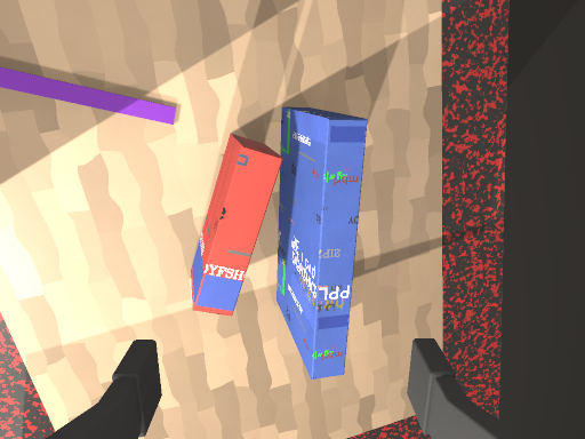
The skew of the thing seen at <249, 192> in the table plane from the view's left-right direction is 71°.
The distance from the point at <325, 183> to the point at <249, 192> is 2.1 inches.
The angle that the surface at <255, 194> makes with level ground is 0°.
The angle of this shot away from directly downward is 24°.
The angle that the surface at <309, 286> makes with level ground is 90°.
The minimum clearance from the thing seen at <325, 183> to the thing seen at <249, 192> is 0.5 inches.
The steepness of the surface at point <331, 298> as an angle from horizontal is 0°.
